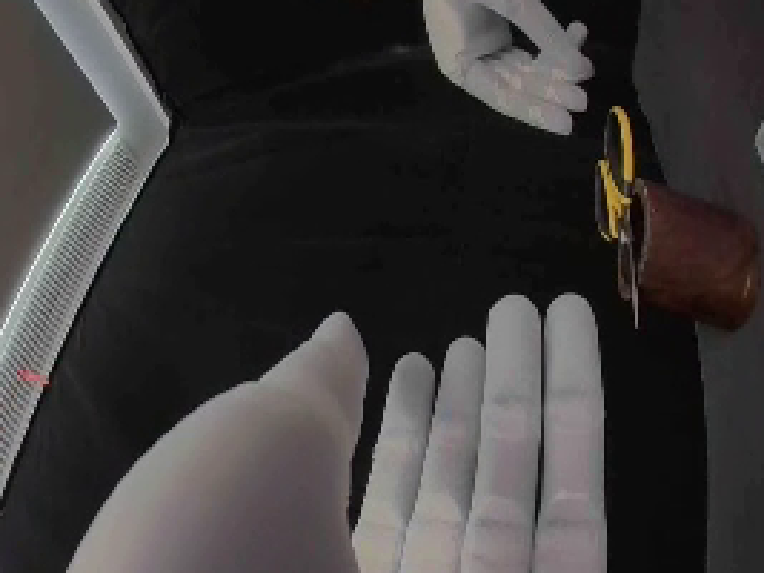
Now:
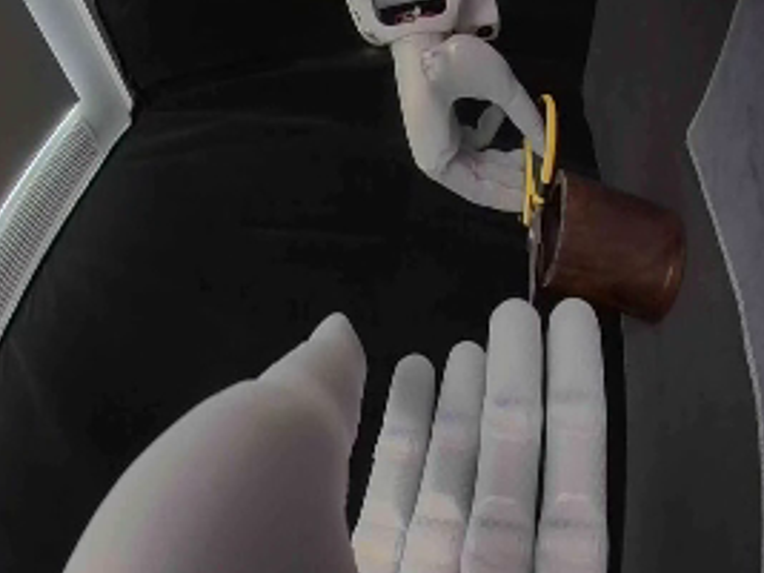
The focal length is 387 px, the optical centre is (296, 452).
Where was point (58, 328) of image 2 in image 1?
[111, 350]
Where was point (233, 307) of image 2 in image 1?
[289, 321]
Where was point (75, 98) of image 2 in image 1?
[113, 122]
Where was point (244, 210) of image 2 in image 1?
[294, 222]
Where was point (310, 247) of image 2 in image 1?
[364, 256]
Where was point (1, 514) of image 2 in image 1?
[62, 536]
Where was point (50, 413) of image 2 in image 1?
[107, 436]
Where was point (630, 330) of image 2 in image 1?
[707, 341]
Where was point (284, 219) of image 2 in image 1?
[335, 228]
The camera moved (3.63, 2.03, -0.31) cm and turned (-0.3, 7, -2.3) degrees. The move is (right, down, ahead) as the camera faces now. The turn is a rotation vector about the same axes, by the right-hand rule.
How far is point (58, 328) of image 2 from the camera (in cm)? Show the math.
In image 1: (111, 350)
Lens distortion: too large to triangulate
Depth ≈ 108.4 cm
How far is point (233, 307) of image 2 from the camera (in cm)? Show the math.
In image 1: (289, 321)
Lens distortion: too large to triangulate
Depth ≈ 88.9 cm
